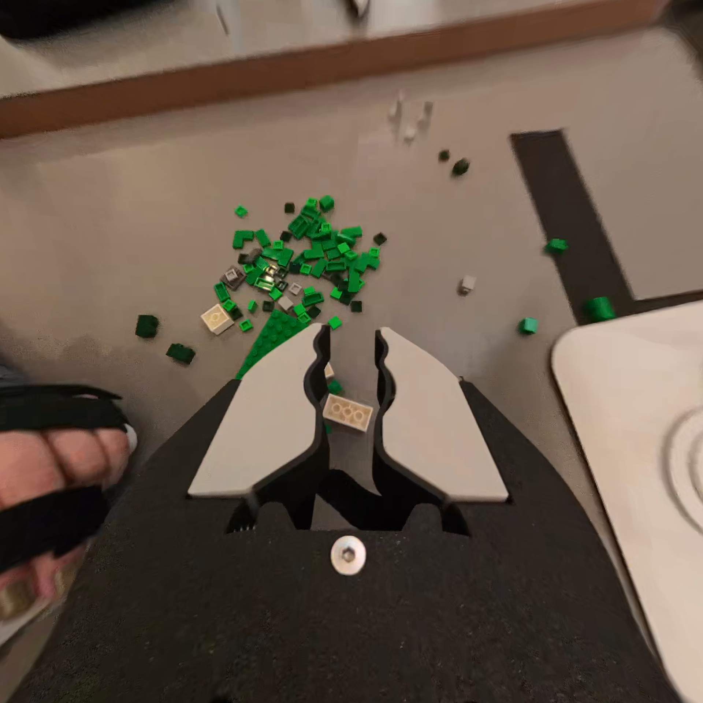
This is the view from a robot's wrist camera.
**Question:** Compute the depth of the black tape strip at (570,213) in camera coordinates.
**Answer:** 0.245 m.

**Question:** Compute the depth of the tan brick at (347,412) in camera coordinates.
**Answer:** 0.204 m.

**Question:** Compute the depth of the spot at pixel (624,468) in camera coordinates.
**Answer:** 0.192 m.

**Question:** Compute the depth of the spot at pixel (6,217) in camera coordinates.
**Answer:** 0.266 m.

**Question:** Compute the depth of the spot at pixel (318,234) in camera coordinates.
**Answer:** 0.241 m.

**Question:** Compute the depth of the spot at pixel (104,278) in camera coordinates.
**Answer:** 0.248 m.

